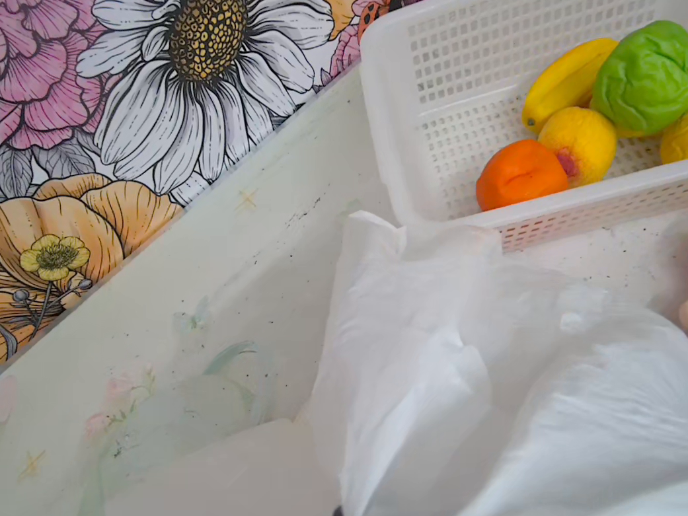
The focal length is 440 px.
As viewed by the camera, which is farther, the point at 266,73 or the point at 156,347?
the point at 266,73

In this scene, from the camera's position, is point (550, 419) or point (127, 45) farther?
point (127, 45)

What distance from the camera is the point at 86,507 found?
0.40 metres

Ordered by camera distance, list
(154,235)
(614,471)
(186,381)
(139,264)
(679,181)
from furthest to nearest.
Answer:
(154,235) > (139,264) > (186,381) > (679,181) > (614,471)

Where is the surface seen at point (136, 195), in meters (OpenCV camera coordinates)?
(-0.244, -0.068, 0.541)

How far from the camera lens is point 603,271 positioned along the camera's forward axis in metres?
0.38

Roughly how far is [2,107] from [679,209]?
61.0cm

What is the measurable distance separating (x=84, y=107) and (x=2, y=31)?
8.2 cm

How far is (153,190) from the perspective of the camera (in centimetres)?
55.1

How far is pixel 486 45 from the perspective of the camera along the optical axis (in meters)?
0.47

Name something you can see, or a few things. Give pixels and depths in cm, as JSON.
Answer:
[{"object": "orange fruit", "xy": [521, 175], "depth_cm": 36.2}, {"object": "green fruit", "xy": [648, 76], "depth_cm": 33.3}]

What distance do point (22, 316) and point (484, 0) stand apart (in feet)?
1.96

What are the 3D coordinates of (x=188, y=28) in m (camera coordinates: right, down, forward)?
(-0.161, -0.222, 0.481)

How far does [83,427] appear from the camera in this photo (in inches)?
17.48

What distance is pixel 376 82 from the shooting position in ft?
1.37

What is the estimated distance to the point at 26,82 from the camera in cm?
42.0

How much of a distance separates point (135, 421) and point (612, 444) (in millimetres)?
450

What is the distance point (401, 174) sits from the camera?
36.1 cm
